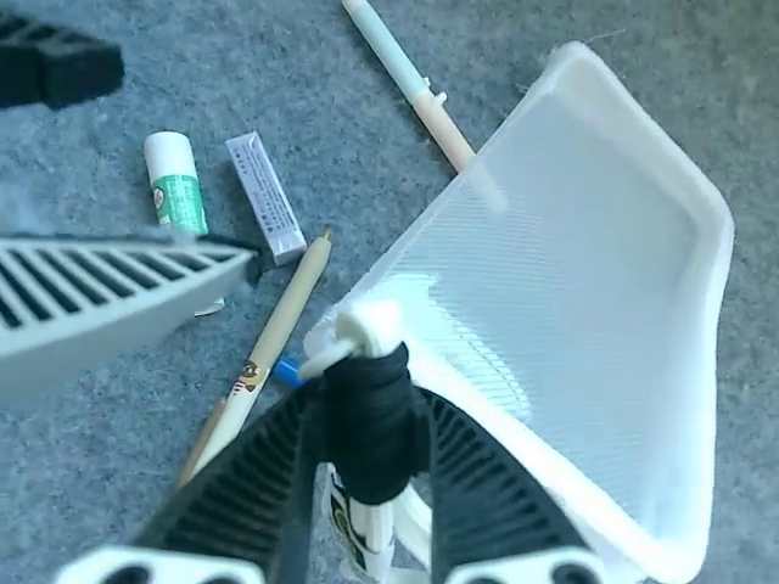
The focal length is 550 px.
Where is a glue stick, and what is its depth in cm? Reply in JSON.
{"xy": [168, 155], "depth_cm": 24.6}
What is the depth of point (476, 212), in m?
0.257
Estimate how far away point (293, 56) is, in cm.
28.4
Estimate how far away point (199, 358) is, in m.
0.239
